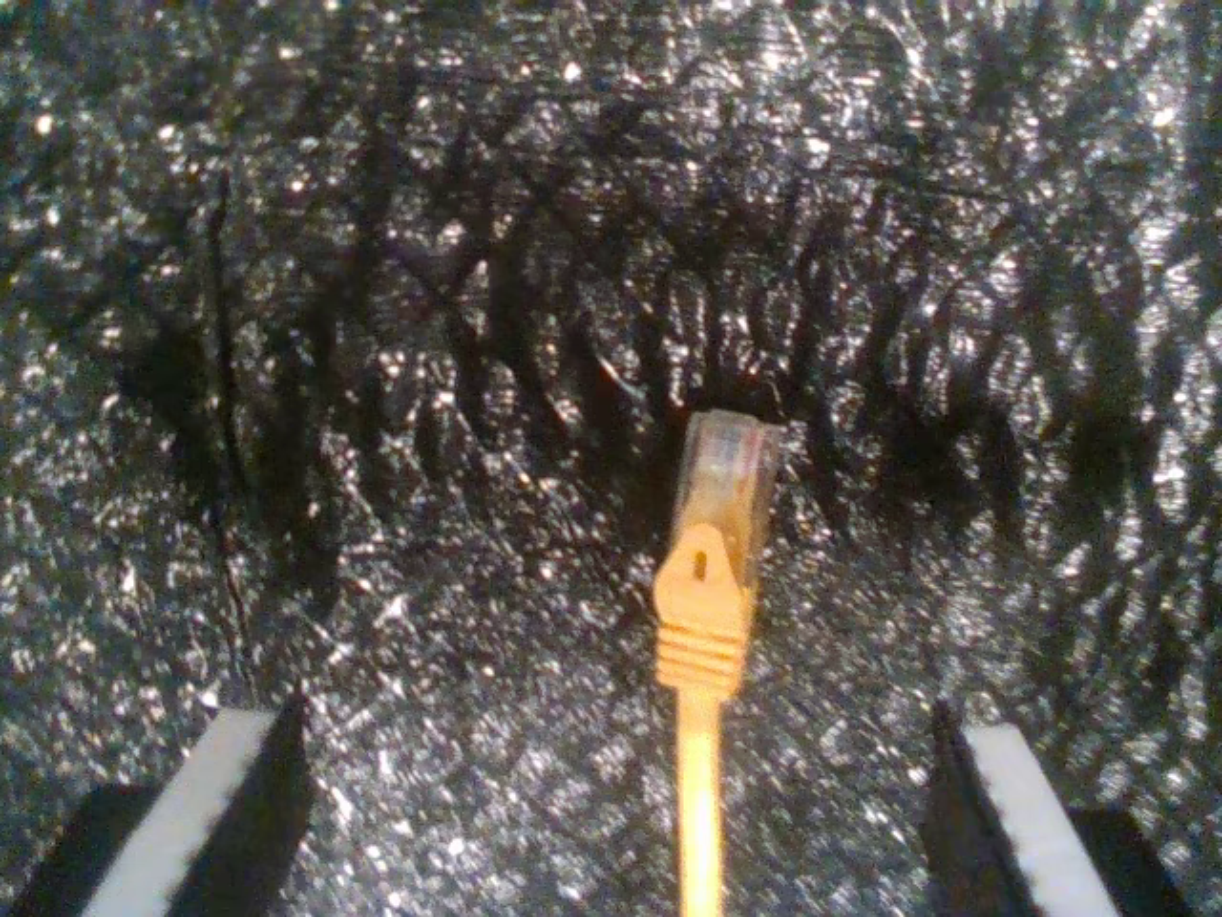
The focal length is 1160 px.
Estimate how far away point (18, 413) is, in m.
0.14
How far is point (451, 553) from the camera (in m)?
0.16
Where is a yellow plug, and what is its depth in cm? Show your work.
Pixel: (707, 577)
Opposite edges: (659, 658), (742, 668)
Apparent size = √((742 − 659)² + (668 − 658)²) = 84 px
True size ≈ 1.1 cm
Depth = focal length × true size ÷ apparent size = 1160 × 1.1 ÷ 84 = 15.2 cm
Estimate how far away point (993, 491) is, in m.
0.17
